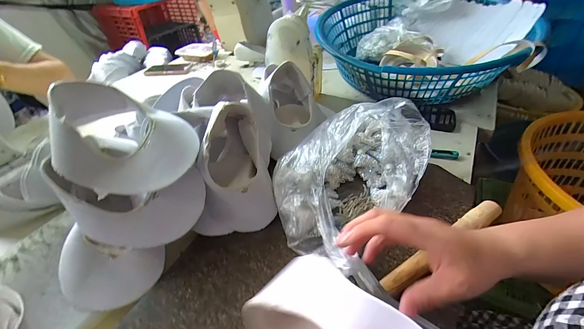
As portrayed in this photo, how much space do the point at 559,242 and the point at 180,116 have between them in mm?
467

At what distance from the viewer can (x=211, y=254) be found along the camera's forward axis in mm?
383

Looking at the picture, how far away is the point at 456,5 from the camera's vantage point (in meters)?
0.76

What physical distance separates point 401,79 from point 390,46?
26.4cm

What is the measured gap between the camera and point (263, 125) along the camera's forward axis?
480 millimetres

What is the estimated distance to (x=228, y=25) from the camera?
97.1cm

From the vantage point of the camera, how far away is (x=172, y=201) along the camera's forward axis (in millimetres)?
372

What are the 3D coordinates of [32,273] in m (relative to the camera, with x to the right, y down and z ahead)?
(-0.347, 0.145, 0.367)

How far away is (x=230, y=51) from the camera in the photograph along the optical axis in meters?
1.06

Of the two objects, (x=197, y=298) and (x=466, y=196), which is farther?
(x=466, y=196)

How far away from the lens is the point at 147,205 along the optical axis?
1.165 feet

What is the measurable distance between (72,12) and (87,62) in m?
0.28

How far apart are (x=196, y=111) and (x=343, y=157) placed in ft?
0.81

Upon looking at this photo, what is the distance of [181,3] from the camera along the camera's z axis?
1.89m

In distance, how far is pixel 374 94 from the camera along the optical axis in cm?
67.6

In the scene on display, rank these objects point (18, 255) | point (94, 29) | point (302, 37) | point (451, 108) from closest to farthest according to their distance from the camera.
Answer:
1. point (18, 255)
2. point (302, 37)
3. point (451, 108)
4. point (94, 29)

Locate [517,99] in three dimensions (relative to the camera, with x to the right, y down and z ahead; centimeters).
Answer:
(112.4, -32.5, 137.1)

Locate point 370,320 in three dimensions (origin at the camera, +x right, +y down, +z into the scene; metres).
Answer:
(0.049, 0.096, 0.169)

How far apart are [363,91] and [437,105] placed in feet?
0.58

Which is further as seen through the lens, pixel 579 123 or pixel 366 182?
pixel 579 123

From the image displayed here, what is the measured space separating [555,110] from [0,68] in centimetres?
206.7

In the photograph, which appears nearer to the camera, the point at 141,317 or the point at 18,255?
the point at 141,317

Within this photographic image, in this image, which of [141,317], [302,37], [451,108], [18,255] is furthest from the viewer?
[451,108]
